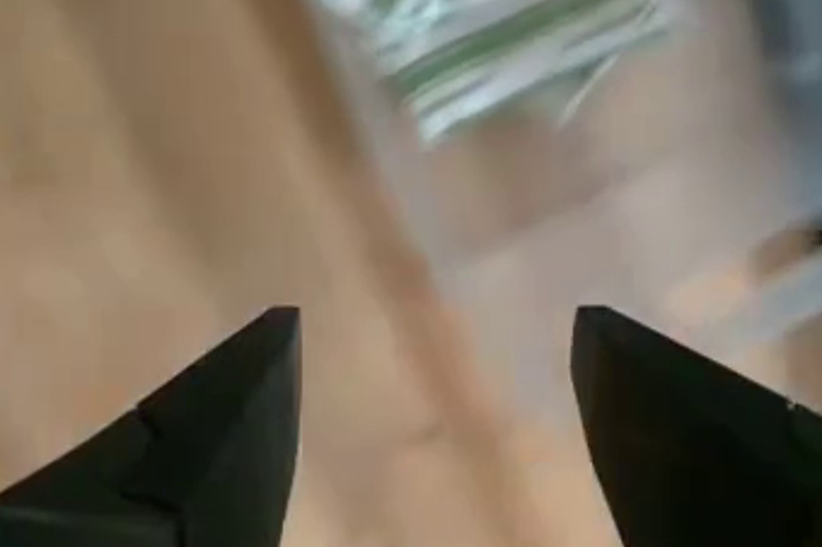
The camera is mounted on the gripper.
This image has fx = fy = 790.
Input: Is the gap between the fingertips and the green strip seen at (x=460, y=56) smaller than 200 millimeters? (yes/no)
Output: yes
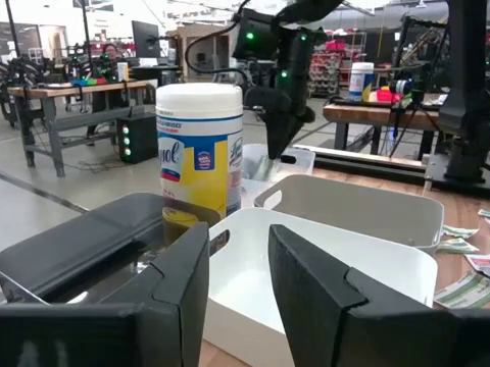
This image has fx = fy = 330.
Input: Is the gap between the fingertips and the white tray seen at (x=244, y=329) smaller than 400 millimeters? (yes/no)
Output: yes
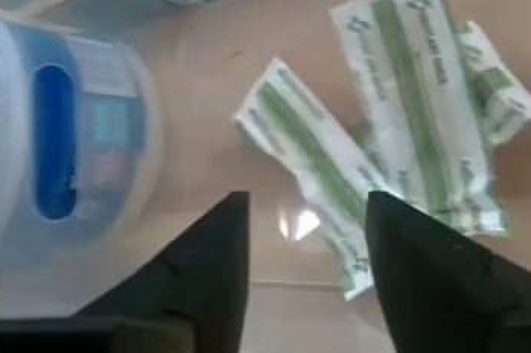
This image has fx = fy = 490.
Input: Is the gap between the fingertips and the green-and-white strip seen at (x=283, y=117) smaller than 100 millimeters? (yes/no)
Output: yes
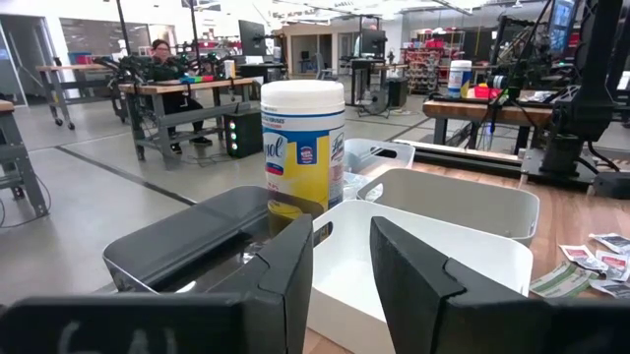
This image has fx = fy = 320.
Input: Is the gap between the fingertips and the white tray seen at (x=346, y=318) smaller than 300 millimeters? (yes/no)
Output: yes
